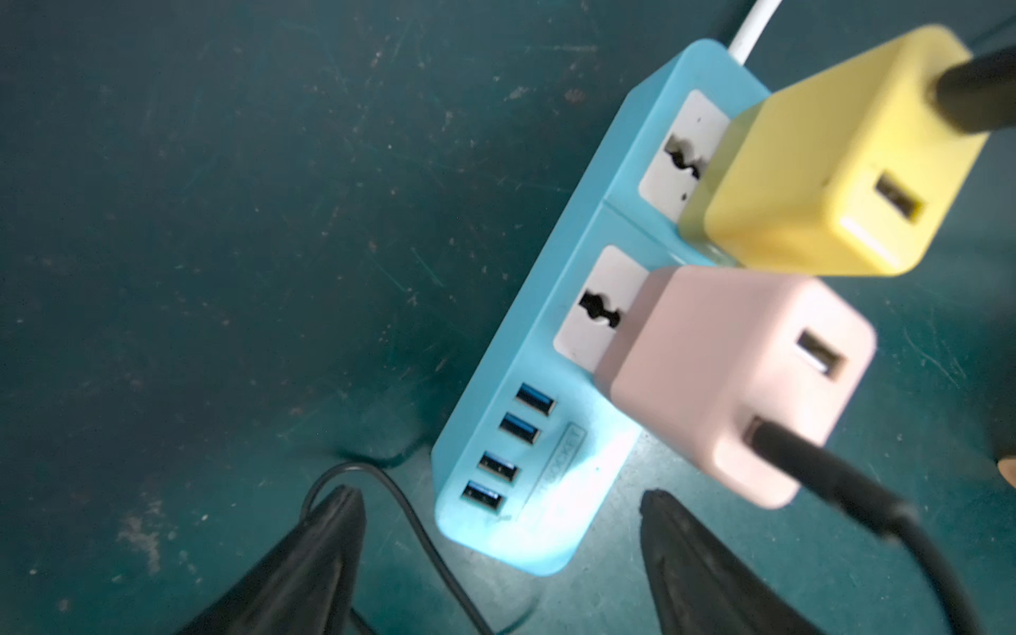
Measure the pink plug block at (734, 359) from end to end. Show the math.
Real size ~ 3.7 cm
Edges: (681, 453), (784, 274)
Apparent size = sqrt((784 - 681)**2 + (453 - 274)**2) = 207 px
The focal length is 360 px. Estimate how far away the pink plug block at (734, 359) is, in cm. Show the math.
Distance from the camera = focal length * real size / apparent size = 360 * 3.7 / 207 = 6.4 cm
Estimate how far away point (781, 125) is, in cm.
8.3
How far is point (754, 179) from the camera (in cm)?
8.2
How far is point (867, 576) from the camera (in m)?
0.18
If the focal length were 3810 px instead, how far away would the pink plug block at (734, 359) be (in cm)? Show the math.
Distance from the camera = focal length * real size / apparent size = 3810 * 3.7 / 207 = 68.1 cm
